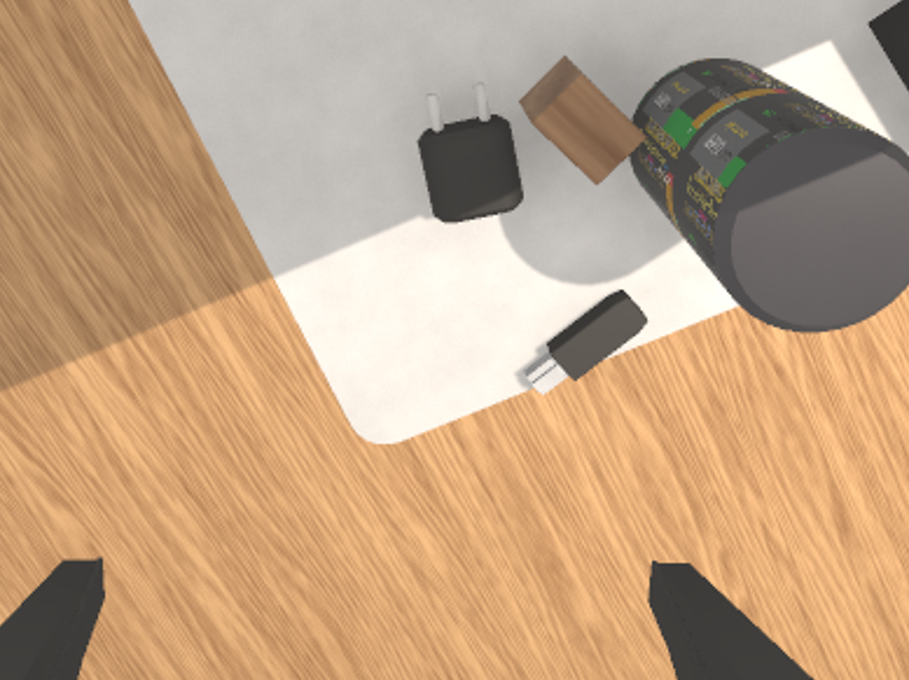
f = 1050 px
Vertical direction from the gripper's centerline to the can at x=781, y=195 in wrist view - up
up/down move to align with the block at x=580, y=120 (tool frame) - up 1.9cm
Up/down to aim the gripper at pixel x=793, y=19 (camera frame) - up
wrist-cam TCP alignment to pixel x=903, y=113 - right 21.9cm, then up 1.4cm
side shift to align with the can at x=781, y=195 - right 12.3cm
